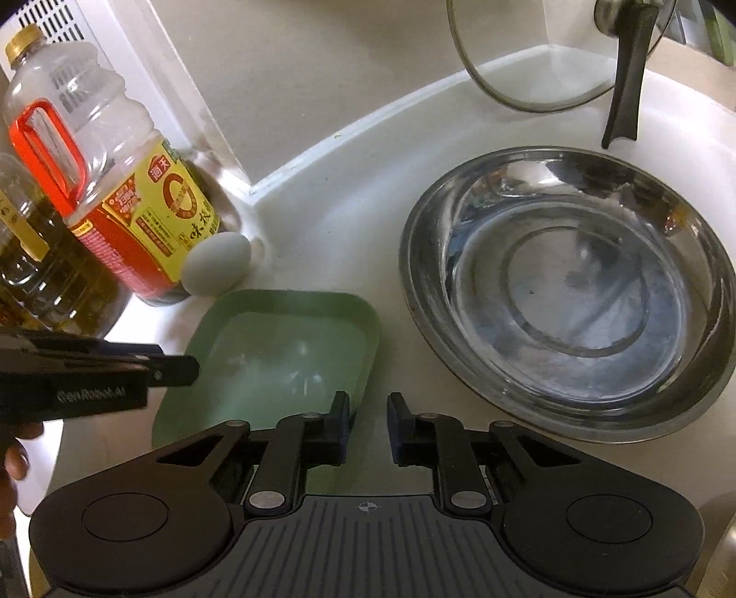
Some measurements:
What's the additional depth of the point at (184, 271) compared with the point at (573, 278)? 65 millimetres
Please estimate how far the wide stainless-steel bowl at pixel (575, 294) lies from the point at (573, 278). 11 millimetres
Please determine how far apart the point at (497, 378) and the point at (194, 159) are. 364 millimetres
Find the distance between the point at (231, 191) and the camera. 254 millimetres
